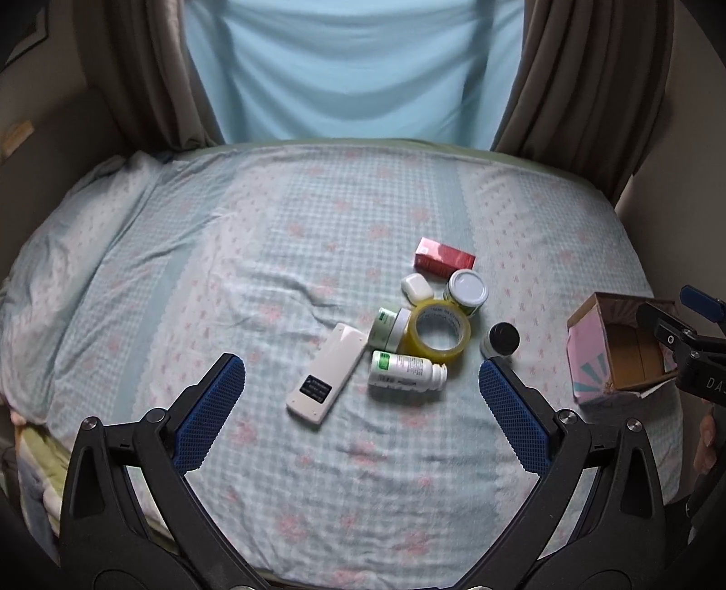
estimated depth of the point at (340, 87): 33.0 in
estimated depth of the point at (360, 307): 18.1 in
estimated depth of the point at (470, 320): 17.6 in
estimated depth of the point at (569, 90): 21.2 in
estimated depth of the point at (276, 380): 15.2 in
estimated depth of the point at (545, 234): 21.9 in
